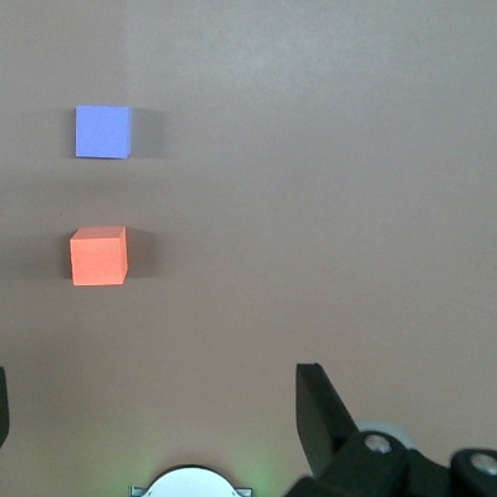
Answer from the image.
Q1. Between the blue block seen at (103, 126) and the orange block seen at (98, 246), how far is it? Tell me briefly.
A1. Just about 14.8 cm.

Q2. From this photo, how wide is the orange block seen at (98, 246)? Tell me briefly.
A2. About 6.7 cm, judging by the image.

Q3. Work out how far the blue block seen at (103, 126) is from the camera's viewpoint. Tell me briefly.
A3. About 57.6 cm.

Q4. Not the length, the width: how wide is the blue block seen at (103, 126)? Tell me briefly.
A4. About 6.3 cm, judging by the image.

